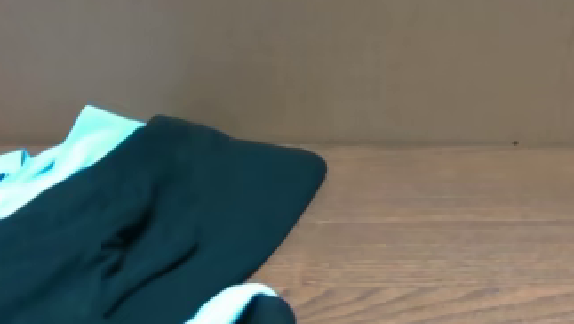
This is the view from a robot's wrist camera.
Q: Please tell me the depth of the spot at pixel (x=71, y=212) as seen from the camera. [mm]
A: Its depth is about 465 mm.
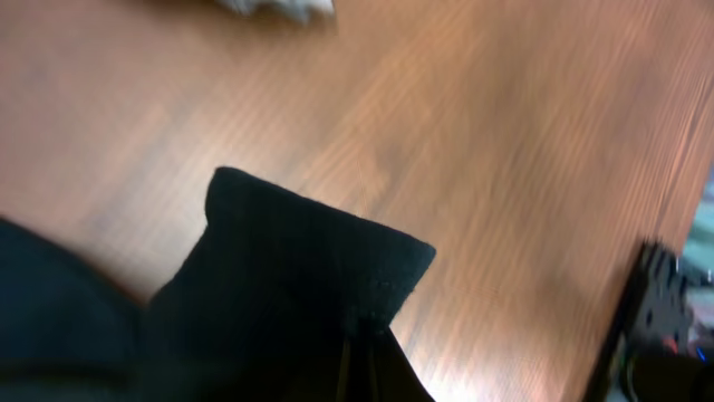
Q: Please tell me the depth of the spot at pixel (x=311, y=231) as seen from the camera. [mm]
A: Its depth is about 128 mm.
